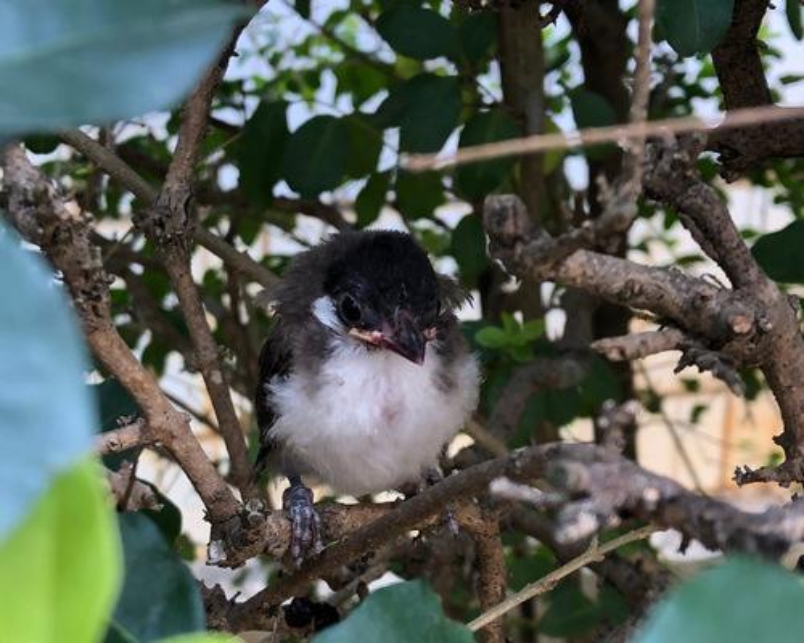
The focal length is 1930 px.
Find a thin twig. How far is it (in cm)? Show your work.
Pixel: (558, 576)
Opposite edges: (467, 626), (652, 526)
Apparent size = √((652 − 467)² + (626 − 526)²) = 210 px
Real size ≈ 4.9 cm
Depth = focal length × real size ÷ apparent size = 1930 × 4.9 ÷ 210 = 45.0 cm
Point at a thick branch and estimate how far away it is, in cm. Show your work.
Pixel: (177, 264)
Opposite edges: (203, 77), (245, 492)
Apparent size = √((245 − 203)² + (492 − 77)²) = 417 px
Real size ≈ 11.6 cm
Depth = focal length × real size ÷ apparent size = 1930 × 11.6 ÷ 417 = 53.7 cm
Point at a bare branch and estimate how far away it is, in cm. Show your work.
Pixel: (151, 196)
Opposite edges: (61, 132), (274, 285)
Apparent size = √((274 − 61)² + (285 − 132)²) = 262 px
Real size ≈ 7.7 cm
Depth = focal length × real size ÷ apparent size = 1930 × 7.7 ÷ 262 = 56.7 cm
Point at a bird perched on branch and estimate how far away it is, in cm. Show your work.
Pixel: (359, 372)
Opposite edges: (298, 558), (397, 233)
Apparent size = √((397 − 298)² + (558 − 233)²) = 340 px
Real size ≈ 10.9 cm
Depth = focal length × real size ÷ apparent size = 1930 × 10.9 ÷ 340 = 61.9 cm
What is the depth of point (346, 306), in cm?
61.9
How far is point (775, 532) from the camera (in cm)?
35.5
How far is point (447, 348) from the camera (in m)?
0.629
